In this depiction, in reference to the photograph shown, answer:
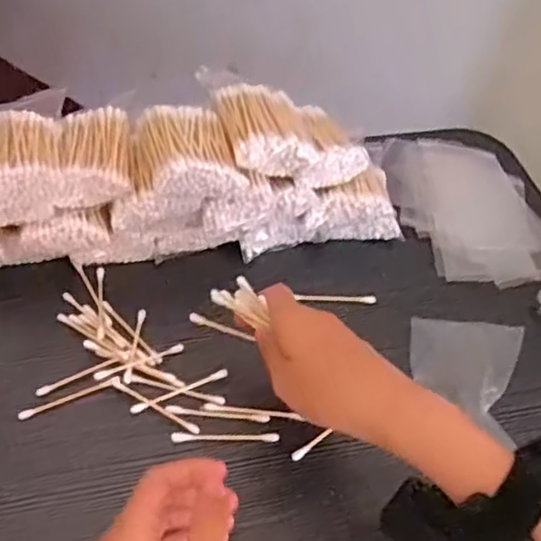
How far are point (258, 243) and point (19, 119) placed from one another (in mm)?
195

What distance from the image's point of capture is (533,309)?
20.03 inches

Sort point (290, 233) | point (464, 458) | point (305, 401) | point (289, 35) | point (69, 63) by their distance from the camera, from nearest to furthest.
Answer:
point (464, 458), point (305, 401), point (290, 233), point (289, 35), point (69, 63)

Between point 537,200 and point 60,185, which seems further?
point 537,200

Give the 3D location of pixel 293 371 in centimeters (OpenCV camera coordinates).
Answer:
(1.2, 5.5, 34.7)

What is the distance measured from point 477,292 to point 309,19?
1.401 ft

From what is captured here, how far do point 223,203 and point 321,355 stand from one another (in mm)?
163

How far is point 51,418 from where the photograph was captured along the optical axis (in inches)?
19.83

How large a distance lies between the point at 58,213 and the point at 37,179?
4.2 centimetres

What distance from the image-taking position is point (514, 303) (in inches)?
20.28

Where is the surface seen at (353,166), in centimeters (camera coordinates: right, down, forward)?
(6.1, -7.7, 50.0)

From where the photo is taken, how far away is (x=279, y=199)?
19.15 inches

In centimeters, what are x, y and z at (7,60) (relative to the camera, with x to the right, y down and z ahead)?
(-47.2, -37.5, 117.1)

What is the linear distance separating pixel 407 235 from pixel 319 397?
24.7 cm

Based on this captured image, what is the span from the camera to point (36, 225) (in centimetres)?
45.3

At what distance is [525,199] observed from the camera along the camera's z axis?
0.591m

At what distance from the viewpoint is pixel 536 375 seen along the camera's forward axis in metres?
0.486

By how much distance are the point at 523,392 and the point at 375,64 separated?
1.368ft

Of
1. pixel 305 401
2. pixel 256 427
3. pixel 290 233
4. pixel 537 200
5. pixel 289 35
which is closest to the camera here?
pixel 305 401

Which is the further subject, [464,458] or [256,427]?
[256,427]

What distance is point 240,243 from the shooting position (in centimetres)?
51.2

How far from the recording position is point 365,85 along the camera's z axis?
2.536ft

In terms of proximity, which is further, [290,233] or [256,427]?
[290,233]
